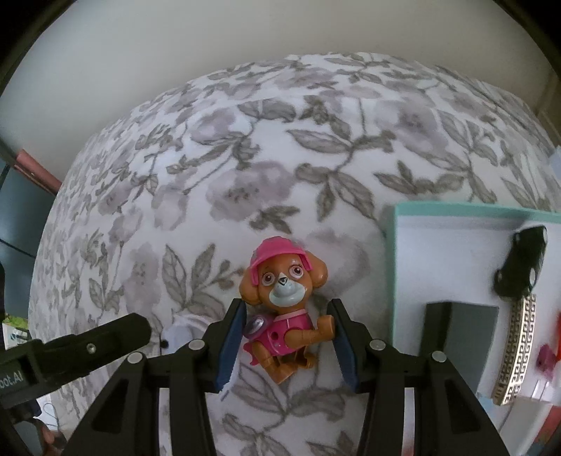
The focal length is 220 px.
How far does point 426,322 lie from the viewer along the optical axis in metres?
0.099

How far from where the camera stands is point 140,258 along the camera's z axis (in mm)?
176

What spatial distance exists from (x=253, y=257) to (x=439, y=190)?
143 millimetres

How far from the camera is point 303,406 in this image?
0.353 ft

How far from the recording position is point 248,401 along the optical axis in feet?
0.378

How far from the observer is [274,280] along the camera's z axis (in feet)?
0.348

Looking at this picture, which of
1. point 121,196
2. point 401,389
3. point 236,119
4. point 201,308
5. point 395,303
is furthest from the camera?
point 121,196

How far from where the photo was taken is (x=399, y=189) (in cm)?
13.8

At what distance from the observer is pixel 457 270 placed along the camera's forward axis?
0.107 metres

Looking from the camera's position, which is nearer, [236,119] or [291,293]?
[291,293]

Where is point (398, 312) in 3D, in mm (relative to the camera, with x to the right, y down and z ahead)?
(68, 38, 111)

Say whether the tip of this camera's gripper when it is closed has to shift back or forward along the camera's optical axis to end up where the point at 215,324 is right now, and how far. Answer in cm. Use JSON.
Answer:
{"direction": "back", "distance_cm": 3.5}

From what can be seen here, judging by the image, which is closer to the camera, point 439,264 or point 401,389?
point 401,389

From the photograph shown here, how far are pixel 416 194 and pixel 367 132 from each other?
0.072 meters

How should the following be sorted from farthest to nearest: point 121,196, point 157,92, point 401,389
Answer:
point 157,92 > point 121,196 > point 401,389

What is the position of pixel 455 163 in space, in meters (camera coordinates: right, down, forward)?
(0.147, -0.072, 0.132)

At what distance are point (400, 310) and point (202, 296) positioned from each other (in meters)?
0.133

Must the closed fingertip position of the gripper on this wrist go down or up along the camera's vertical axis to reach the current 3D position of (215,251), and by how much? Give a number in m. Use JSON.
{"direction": "up", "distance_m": 0.033}

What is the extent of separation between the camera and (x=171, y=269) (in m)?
0.162

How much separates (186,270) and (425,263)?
0.564 ft

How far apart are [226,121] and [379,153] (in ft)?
0.517

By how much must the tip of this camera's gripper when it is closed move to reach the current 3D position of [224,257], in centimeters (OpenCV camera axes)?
(-4.5, -2.9, 2.4)

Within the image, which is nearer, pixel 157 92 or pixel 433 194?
pixel 433 194

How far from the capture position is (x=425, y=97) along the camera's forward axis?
16.2 centimetres

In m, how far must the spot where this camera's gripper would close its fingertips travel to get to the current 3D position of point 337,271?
0.038

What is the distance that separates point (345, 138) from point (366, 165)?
0.035m

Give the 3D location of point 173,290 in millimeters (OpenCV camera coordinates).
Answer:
(-89, 34, 155)
